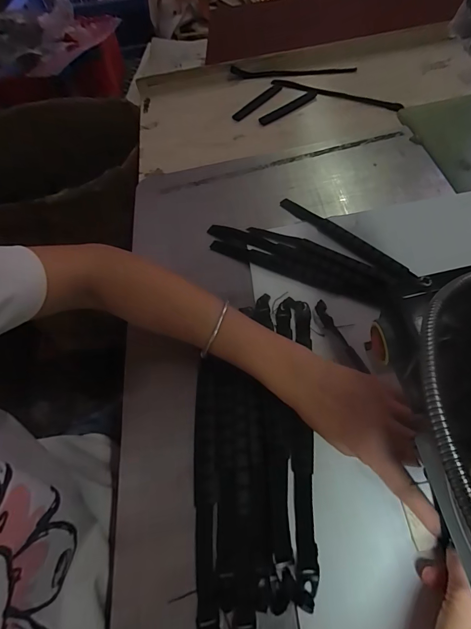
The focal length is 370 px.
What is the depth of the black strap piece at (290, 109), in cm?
63.5
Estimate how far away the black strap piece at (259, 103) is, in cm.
65.1
